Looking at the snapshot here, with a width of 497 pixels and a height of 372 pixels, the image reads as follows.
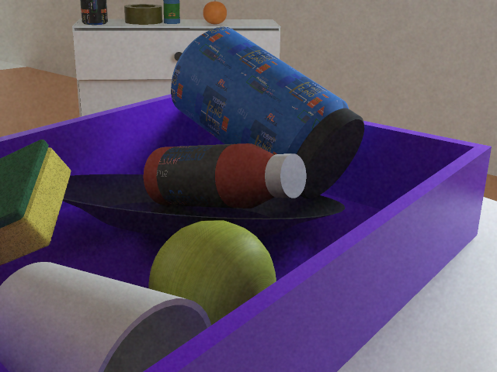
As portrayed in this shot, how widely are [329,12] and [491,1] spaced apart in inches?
31.51

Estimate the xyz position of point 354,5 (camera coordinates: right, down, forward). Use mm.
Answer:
(514, -879, 3136)

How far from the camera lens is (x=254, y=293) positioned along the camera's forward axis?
0.34m

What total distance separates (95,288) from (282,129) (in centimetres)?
22.4

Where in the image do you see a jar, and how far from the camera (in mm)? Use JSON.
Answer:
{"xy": [265, 105], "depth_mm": 482}

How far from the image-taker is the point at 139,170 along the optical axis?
610 mm

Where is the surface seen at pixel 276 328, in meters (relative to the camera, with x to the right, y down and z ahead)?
(0.013, 0.064, 0.289)

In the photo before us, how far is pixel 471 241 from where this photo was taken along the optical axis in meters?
0.51

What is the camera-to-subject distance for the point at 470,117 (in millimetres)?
2931

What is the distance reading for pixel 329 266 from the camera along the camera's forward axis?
317 millimetres

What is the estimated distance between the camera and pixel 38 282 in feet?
0.99

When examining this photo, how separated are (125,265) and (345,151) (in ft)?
0.62

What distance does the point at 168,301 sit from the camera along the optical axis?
0.27m

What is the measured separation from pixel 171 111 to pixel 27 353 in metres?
0.37

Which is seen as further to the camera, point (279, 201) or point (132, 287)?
point (279, 201)

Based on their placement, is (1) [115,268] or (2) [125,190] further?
(2) [125,190]

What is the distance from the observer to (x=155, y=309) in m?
0.27

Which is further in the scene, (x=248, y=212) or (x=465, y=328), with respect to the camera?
(x=248, y=212)
